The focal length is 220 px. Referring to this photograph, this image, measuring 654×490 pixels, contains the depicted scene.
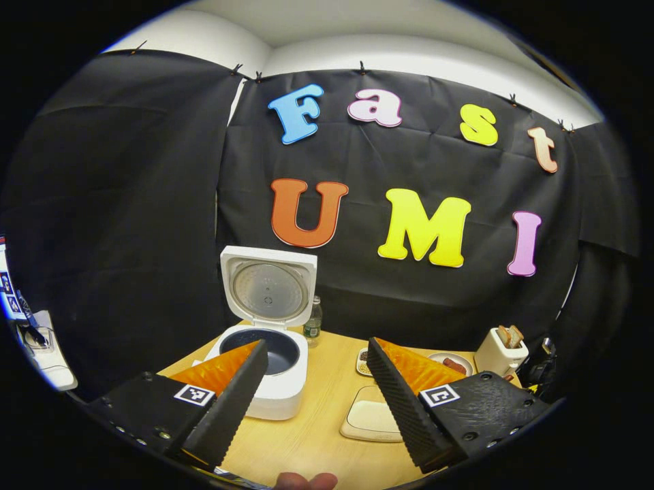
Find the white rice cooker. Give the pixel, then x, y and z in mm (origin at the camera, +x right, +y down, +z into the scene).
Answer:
[272,381], at (-96, 275, 307)

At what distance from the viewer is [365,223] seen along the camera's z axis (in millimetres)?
768

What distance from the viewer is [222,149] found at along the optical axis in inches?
31.43

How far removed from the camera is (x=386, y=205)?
743 mm

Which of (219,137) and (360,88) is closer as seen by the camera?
(360,88)

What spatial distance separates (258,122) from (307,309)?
3.006 ft

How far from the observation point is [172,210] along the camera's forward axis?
0.649 metres

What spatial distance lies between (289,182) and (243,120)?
45.0cm

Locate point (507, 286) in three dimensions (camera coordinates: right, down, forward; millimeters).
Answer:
(697, 176, 612)

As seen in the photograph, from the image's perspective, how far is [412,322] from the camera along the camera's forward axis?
2.433ft

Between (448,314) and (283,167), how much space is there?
0.925 m

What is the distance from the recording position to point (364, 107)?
69.9cm

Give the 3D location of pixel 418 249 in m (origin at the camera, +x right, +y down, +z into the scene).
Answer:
(0.327, 0.017, 0.728)

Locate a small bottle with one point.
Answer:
(313, 320)

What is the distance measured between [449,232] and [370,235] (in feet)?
0.958

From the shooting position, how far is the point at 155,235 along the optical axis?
1.966 feet

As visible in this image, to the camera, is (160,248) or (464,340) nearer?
(160,248)

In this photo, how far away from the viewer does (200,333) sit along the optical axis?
777mm
